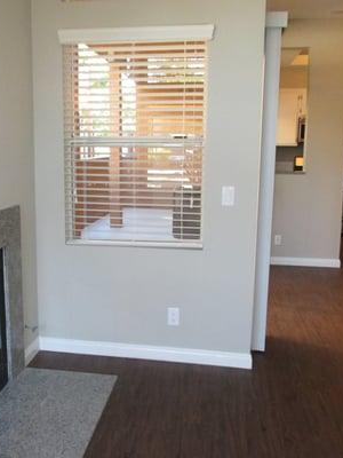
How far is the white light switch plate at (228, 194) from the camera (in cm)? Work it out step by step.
Opposite edges: (228, 186), (228, 206)
Actual size ≈ 12.3 cm
Size in the image = 206 − 186 = 20 px
Focal length ≈ 490 px
Distance from the camera = focal length × actual size / size in the image = 490 × 12.3 / 20 = 301.4 cm
